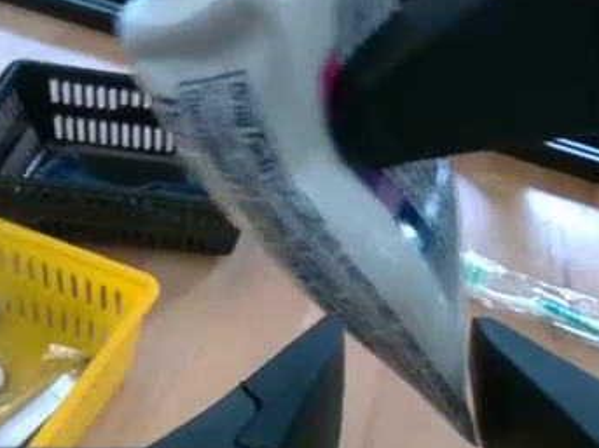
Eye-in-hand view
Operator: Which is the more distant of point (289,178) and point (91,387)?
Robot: Measured from the camera, the farther of point (289,178) and point (91,387) is point (91,387).
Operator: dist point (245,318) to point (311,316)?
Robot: From point (245,318) to point (311,316) it is 0.04 m.
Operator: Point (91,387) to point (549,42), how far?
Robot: Measured in 3D, the distance from point (91,387) to point (549,42) is 0.20 m.
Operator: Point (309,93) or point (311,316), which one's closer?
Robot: Looking at point (311,316) and point (309,93), what sits nearer the lens is point (309,93).
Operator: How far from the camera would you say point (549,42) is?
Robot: The distance between the lens and point (549,42) is 0.07 m.
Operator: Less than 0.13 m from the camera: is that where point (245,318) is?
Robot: No.
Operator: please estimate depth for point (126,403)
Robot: The z-distance from the camera to point (126,403) is 0.26 m.
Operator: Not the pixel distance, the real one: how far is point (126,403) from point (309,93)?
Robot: Point (126,403) and point (309,93) are 0.23 m apart.
